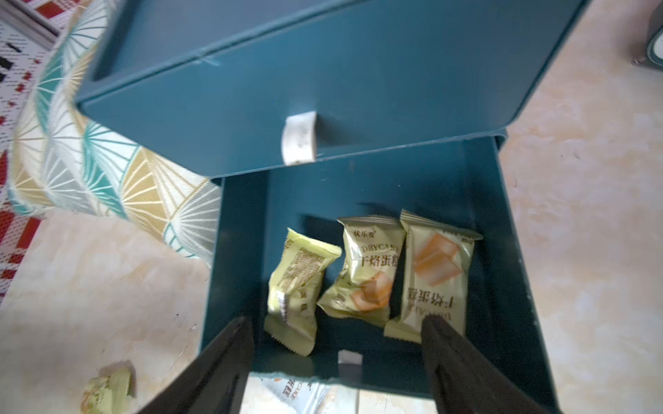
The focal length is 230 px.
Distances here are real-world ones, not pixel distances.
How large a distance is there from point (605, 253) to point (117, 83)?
35.7 cm

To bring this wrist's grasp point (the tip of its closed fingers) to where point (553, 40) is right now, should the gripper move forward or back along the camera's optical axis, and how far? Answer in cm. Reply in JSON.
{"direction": "back", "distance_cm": 2.1}

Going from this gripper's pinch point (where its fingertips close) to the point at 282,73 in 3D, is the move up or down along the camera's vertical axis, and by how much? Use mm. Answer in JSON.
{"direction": "up", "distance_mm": 98}

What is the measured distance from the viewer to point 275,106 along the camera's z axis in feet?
0.348

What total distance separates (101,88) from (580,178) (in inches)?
14.32

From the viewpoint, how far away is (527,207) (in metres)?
0.232

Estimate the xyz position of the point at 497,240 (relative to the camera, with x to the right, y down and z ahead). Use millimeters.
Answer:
(95, 20, 134)

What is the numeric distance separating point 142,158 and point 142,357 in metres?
0.266

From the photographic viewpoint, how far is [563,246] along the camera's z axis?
0.214m

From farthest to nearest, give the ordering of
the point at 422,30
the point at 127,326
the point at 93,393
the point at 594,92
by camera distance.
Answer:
the point at 127,326, the point at 93,393, the point at 594,92, the point at 422,30

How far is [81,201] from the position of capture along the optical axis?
0.306 meters

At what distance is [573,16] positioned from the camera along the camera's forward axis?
0.067 metres

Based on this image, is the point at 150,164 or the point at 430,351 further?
the point at 150,164

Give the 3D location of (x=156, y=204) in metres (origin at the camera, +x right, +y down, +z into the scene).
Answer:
(-0.180, 0.001, 0.235)

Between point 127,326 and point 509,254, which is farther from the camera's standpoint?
point 127,326

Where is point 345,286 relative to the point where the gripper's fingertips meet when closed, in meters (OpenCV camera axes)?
(0.008, 0.004, 0.069)

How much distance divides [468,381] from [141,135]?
17.1 centimetres

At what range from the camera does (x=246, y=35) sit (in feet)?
0.260

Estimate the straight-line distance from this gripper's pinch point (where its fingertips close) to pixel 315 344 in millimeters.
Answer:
95

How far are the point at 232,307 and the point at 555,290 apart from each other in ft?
0.904

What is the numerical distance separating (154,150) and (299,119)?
3.73 inches

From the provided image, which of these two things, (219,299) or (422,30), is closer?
(422,30)

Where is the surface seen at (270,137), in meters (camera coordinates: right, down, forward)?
(-0.034, -0.034, 0.126)

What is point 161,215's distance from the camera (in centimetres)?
23.4

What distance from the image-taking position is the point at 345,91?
0.319ft

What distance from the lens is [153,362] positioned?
0.314 metres

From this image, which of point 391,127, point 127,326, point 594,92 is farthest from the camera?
point 127,326
